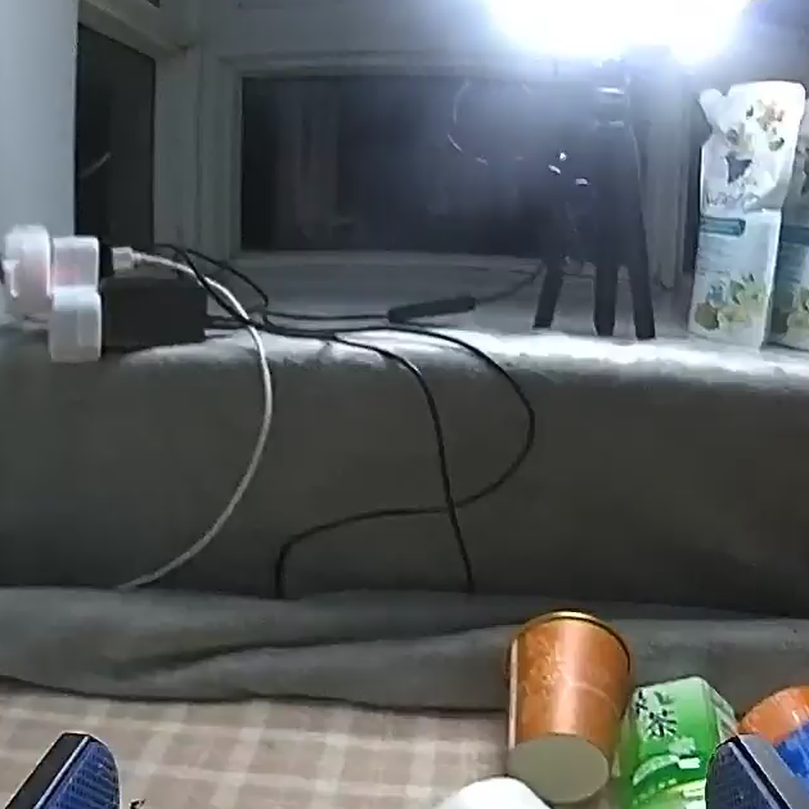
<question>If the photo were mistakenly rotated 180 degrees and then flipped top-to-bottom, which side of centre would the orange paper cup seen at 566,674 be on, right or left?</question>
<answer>left</answer>
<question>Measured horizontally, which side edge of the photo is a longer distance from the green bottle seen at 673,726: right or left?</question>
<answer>left</answer>
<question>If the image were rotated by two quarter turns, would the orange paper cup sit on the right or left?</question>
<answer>left</answer>
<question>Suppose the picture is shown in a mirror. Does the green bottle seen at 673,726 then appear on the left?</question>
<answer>yes</answer>
